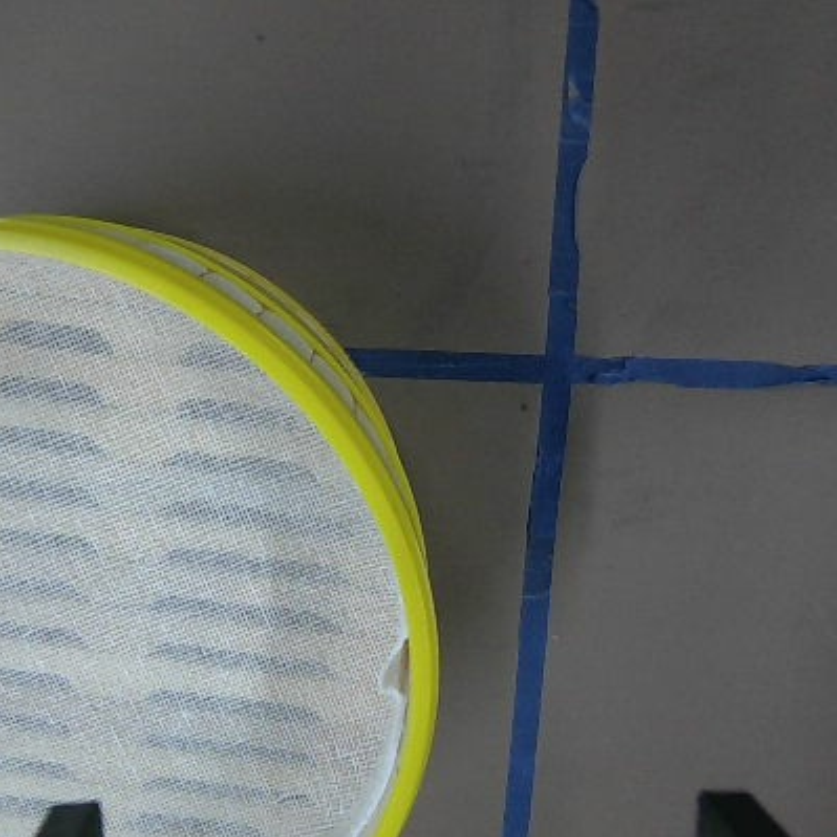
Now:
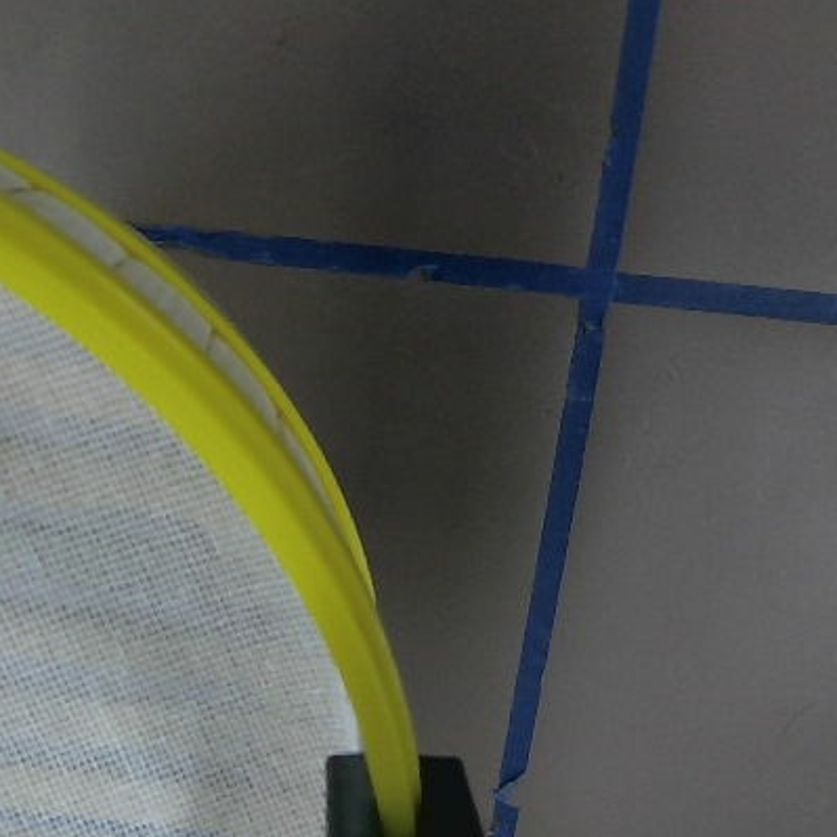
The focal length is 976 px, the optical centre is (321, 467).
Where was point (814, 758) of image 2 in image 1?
out of view
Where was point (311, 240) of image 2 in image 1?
out of view
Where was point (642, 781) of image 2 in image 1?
out of view
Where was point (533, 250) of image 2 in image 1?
out of view
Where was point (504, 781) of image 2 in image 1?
out of view
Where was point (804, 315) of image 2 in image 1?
out of view
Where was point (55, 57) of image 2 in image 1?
[720, 213]
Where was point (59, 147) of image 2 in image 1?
[717, 298]
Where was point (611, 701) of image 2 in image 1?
out of view
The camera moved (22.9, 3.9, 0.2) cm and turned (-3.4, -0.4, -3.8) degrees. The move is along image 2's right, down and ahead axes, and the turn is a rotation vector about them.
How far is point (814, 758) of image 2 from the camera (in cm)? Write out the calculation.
Match in image 1: out of view, so can't triangulate
Depth by eye ≈ 36.9 cm
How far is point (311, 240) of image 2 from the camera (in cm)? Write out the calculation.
Match in image 1: out of view, so can't triangulate
Depth by eye ≈ 32.9 cm
